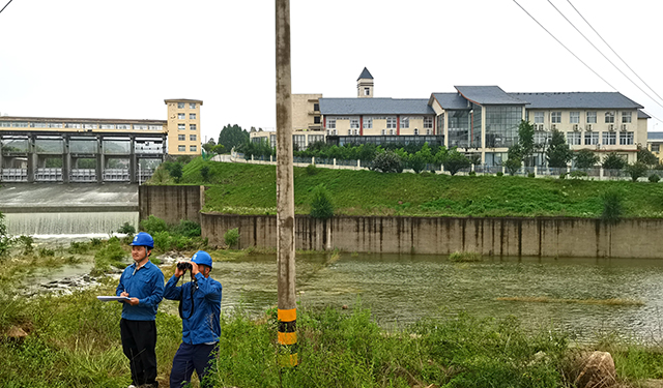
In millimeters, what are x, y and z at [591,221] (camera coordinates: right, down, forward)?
(16210, 1747, 34469)

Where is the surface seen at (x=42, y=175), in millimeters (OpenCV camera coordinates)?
(-28952, -1871, 55375)

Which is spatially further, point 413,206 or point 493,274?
point 413,206

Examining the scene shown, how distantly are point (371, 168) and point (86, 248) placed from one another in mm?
23814

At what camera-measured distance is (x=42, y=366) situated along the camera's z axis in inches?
278

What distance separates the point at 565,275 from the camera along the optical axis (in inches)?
1077

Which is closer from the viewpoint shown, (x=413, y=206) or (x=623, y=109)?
(x=413, y=206)

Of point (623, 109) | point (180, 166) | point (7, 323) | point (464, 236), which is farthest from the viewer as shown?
point (623, 109)

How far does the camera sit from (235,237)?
35969mm

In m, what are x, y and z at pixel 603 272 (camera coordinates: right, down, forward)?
(14.04, 4.07, 28.50)

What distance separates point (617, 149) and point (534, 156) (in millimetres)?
9938

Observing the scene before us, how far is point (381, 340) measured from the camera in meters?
8.42

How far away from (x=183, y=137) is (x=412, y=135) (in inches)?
1131

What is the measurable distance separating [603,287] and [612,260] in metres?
10.8

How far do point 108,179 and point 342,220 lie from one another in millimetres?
30496

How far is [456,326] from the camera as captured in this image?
8766mm

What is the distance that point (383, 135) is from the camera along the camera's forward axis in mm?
62188

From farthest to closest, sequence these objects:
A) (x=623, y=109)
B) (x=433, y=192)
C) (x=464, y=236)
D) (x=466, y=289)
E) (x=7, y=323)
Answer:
(x=623, y=109)
(x=433, y=192)
(x=464, y=236)
(x=466, y=289)
(x=7, y=323)

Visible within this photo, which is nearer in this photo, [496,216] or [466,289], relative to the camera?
[466,289]

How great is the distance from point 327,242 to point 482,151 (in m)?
27.7

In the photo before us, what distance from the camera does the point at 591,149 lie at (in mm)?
59531

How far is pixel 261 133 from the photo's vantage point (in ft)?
242

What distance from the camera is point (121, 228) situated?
39875 mm
